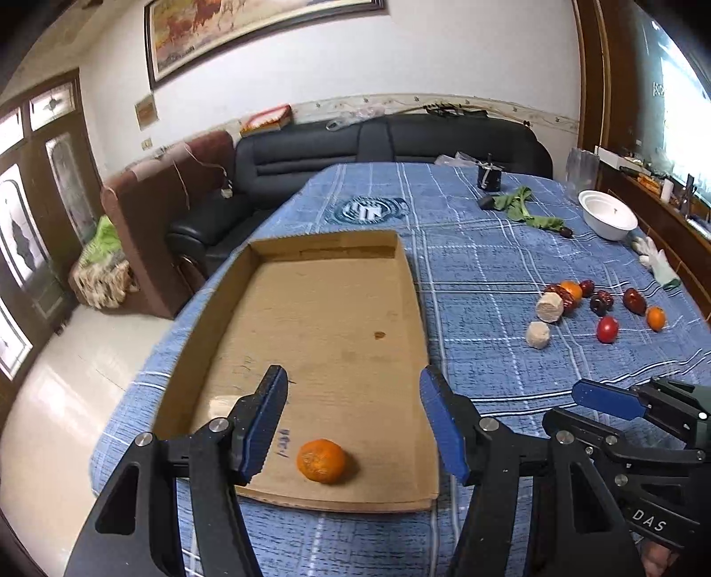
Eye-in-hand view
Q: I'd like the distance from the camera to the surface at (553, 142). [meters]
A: 1.108 m.
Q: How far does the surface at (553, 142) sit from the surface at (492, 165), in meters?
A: 1.250 m.
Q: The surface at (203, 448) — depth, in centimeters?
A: 6.1 cm.
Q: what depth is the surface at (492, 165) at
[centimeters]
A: 49.9 cm.
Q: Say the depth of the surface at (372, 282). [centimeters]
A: 31.4 cm.
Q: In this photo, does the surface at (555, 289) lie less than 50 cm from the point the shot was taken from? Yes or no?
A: Yes.
